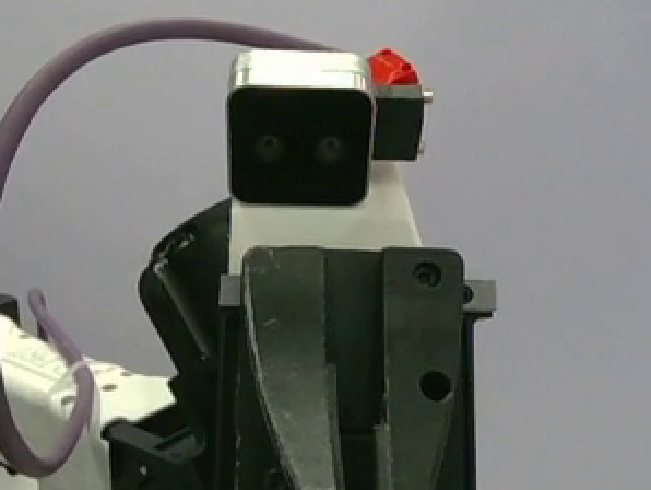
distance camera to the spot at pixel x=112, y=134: 0.688 meters
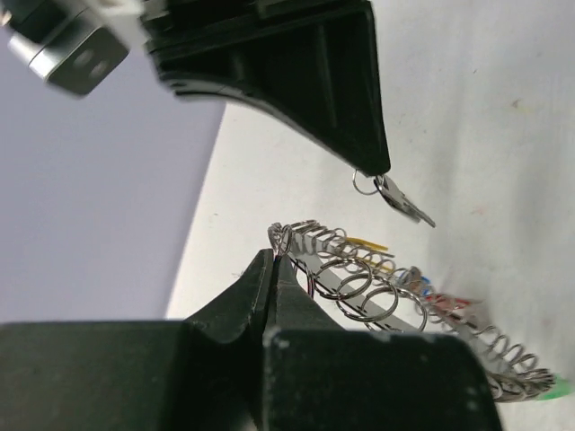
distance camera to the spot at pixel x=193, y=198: 0.764 meters
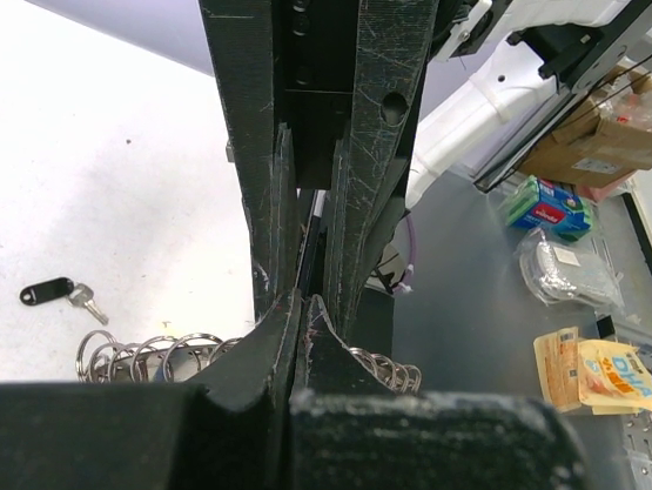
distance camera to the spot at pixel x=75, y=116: 0.589 meters
